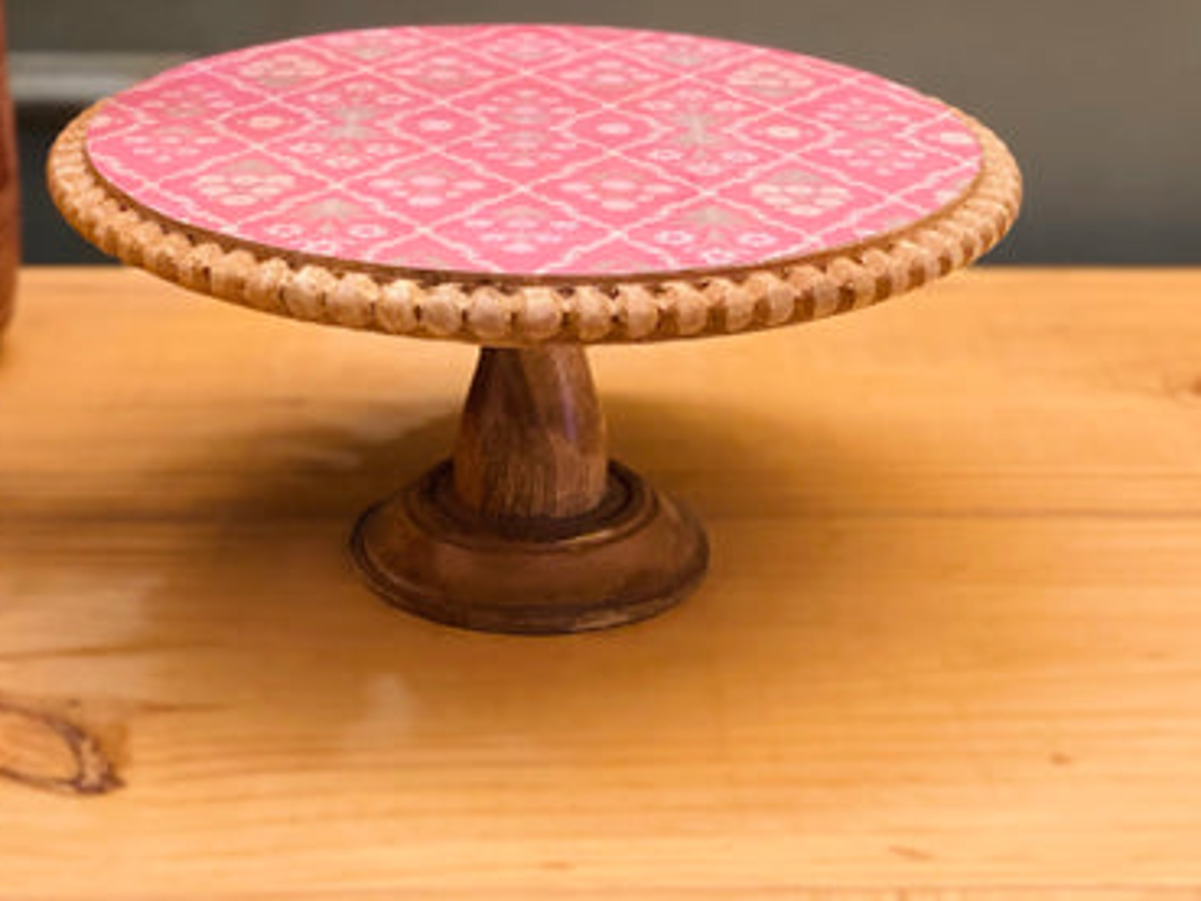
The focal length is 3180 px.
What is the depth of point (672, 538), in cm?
104.0
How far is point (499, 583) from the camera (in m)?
1.01
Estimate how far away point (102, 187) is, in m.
0.98
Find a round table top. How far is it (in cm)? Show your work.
Position in the image: (532, 151)
Endpoints: (89, 144), (981, 157)
Size in the image = sqrt((981 - 89)^2 + (157 - 144)^2) = 892 px
Actual size: about 28.4 cm
Distance = focal length * actual size / size in the image = 3180 * 28.4 / 892 = 101.2 cm
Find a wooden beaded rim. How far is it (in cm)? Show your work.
Position in the image: (545, 304)
Endpoints: (56, 206), (994, 245)
Size in the image = sqrt((994 - 56)^2 + (245 - 206)^2) = 939 px
Actual size: about 26.7 cm
Distance = focal length * actual size / size in the image = 3180 * 26.7 / 939 = 90.4 cm
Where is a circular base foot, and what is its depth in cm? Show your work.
Position in the image: (532, 557)
Endpoints: (353, 551), (704, 561)
Size in the image = sqrt((704 - 353)^2 + (561 - 551)^2) = 351 px
Actual size: about 11.3 cm
Distance = focal length * actual size / size in the image = 3180 * 11.3 / 351 = 102.4 cm
